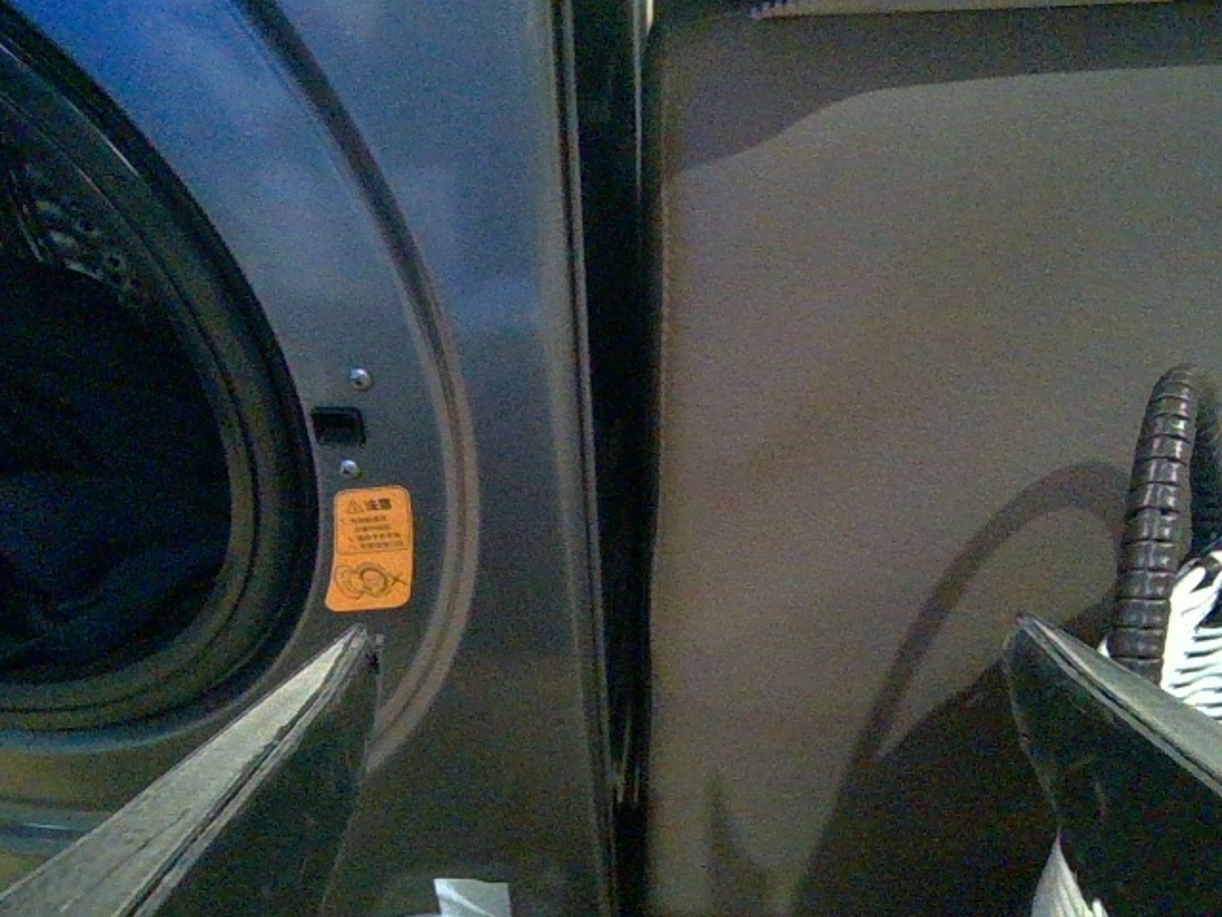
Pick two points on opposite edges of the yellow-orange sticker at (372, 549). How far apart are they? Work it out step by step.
Physical size ≈ 3.4 cm
Opposite edges: (333, 549), (413, 549)
Apparent size = 413 − 333 = 80 px
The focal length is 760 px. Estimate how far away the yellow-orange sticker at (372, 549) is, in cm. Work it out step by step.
Distance = focal length × physical size / apparent size = 760 × 3.4 / 80 = 32.3 cm
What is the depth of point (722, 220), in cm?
24.5
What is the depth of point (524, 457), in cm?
27.8
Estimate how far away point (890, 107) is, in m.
0.23
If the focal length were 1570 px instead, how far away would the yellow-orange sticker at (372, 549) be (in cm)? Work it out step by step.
Distance = focal length × physical size / apparent size = 1570 × 3.4 / 80 = 66.7 cm
